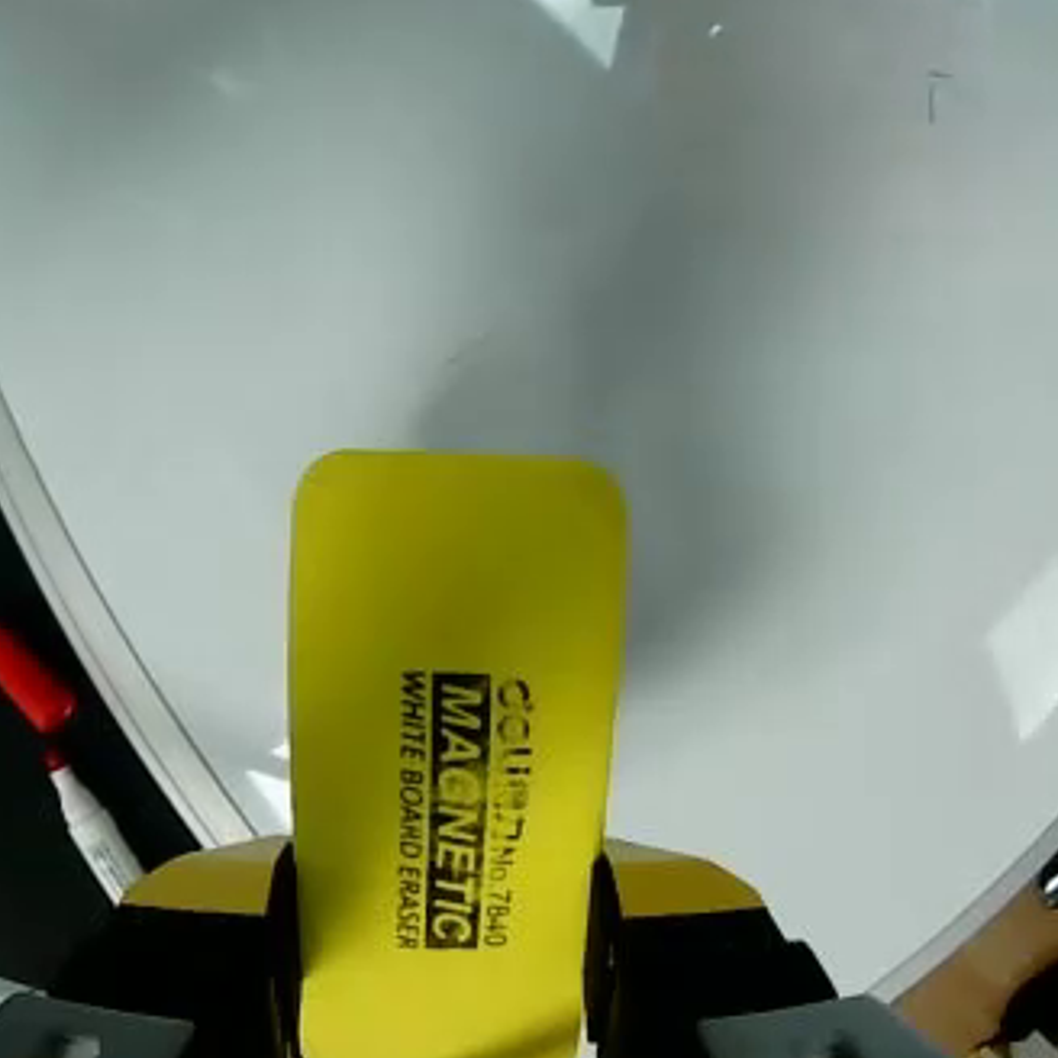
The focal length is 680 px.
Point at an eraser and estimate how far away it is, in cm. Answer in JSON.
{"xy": [459, 737], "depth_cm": 8.9}
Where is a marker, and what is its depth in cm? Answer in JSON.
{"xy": [95, 833], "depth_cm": 17.9}
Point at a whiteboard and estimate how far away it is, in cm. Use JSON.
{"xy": [685, 249], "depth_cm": 16.9}
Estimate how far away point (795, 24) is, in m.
0.16
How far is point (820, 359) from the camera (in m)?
0.17
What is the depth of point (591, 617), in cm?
9.2
